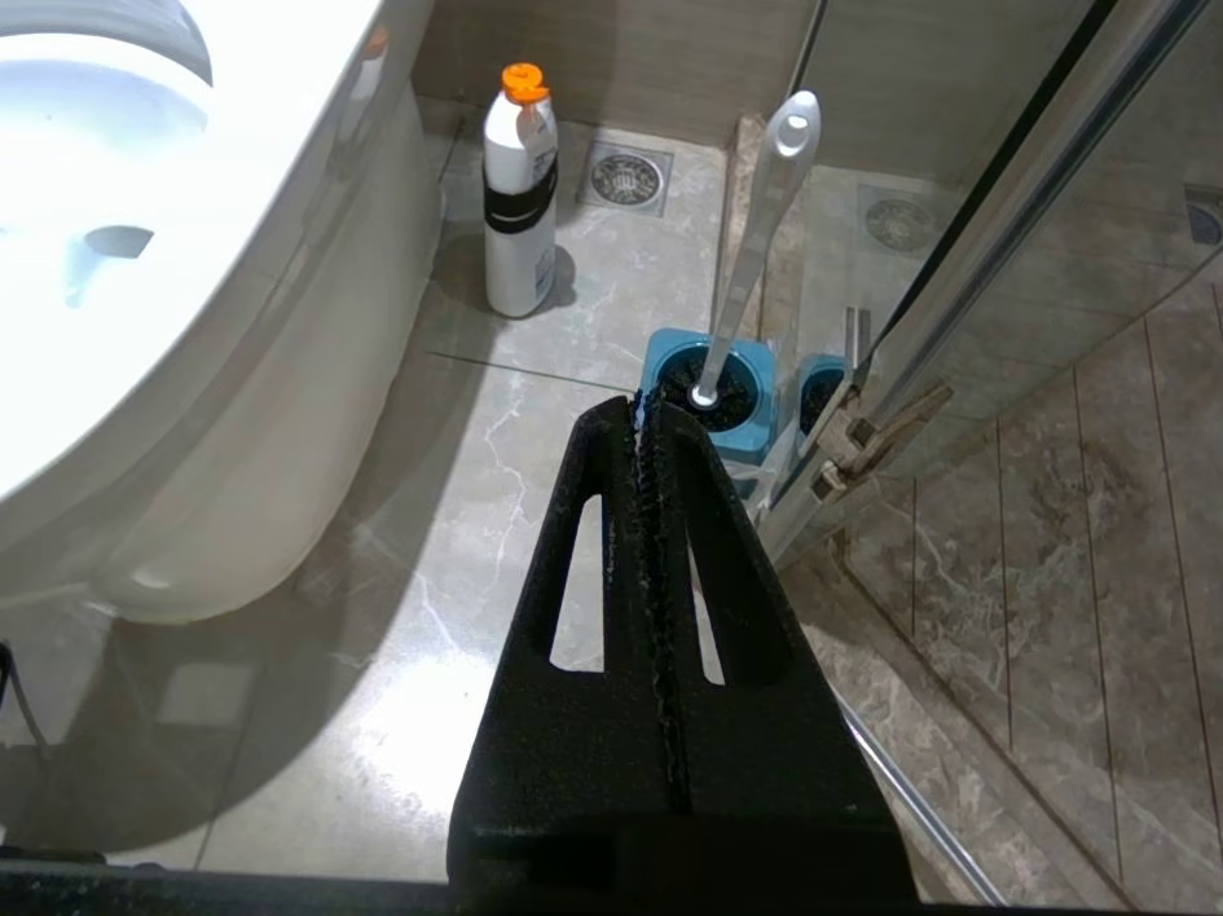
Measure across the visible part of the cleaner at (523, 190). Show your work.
Physical size ≈ 6.1 cm
Opposite edges: (484, 190), (555, 190)
Size in the image = 555 − 484 = 71 px
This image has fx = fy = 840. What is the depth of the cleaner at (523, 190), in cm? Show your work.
Distance = focal length × physical size ÷ size in the image = 840 × 6.1 ÷ 71 = 72.2 cm
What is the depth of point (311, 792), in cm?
63.9
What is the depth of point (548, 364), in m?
0.841
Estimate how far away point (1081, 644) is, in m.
0.712
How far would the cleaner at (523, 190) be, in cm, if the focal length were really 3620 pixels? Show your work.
Distance = focal length × physical size ÷ size in the image = 3620 × 6.1 ÷ 71 = 311.0 cm
